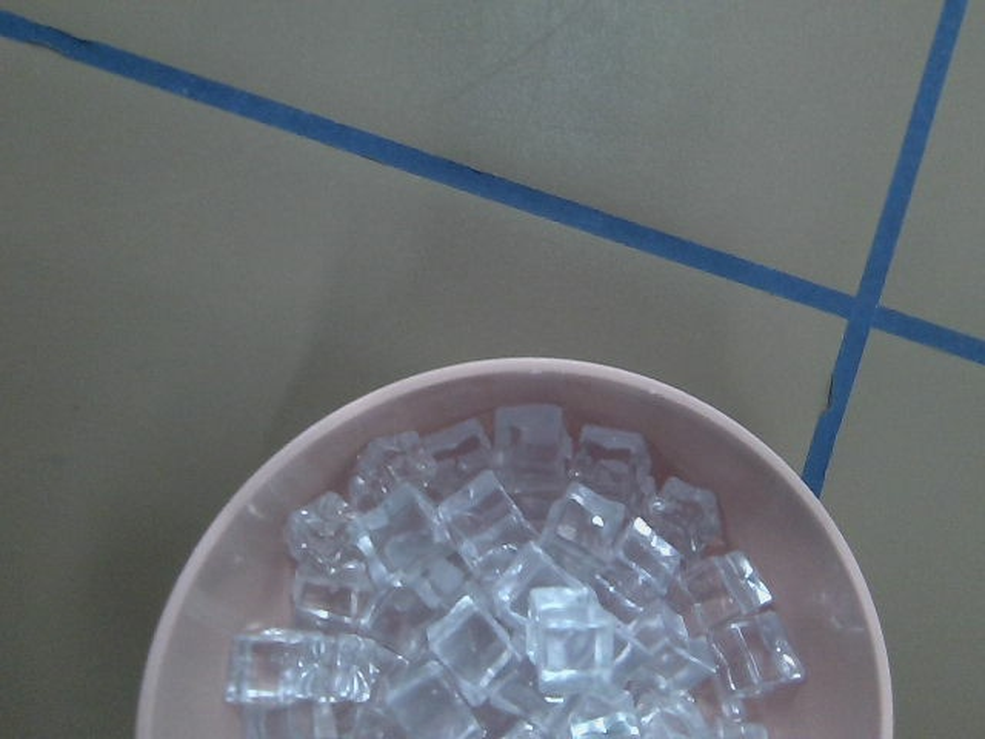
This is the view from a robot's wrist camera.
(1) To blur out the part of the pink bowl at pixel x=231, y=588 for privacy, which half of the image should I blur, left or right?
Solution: Left.
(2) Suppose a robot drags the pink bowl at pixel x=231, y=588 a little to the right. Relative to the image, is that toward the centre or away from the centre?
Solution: Toward the centre.
